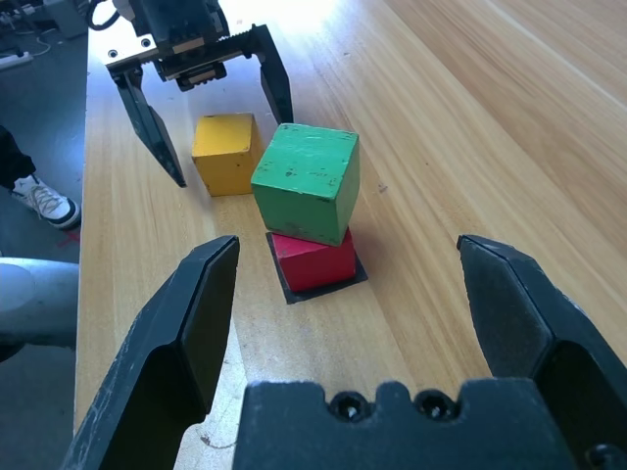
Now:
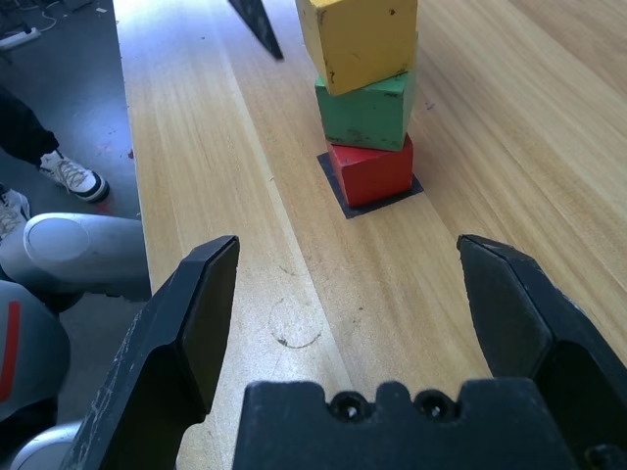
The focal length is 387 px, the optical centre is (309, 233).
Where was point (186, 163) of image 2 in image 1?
[134, 229]
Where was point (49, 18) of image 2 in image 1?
[43, 43]
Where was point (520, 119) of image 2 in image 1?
[468, 210]
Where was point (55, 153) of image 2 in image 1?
[30, 177]
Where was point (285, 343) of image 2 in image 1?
[208, 441]
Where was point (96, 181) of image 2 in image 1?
[70, 208]
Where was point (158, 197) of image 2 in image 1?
[99, 264]
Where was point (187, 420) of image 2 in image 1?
on the gripper
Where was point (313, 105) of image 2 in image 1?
hidden
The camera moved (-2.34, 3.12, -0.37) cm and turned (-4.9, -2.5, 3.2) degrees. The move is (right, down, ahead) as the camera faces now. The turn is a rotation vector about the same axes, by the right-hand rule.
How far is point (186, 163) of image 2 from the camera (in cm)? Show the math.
In image 1: (134, 229)
Lens distortion: small
With the camera's turn undone = (134, 229) rotated by (4.9, 2.5, -3.2) degrees = (153, 205)
Disparity in y = 205 - 163 = 42 px
Pixels from centre = 205 - 233 = -28 px
Depth = (focal length * move down - pixels from centre * move ahead) / disparity = (387 * 3.12 - (-28) * (-0.37)) / 42 = (1207.44 - 10.36) / 42 = 1197.08 / 42 = 28.5 cm
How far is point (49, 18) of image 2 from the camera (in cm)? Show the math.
In image 1: (43, 43)
Lens distortion: small
With the camera's turn undone = (43, 43) rotated by (4.9, 2.5, -3.2) degrees = (45, 22)
Disparity in x = 45 - 49 = -4 px, too small to triangulate
Estimated depth ~ 208.5 cm
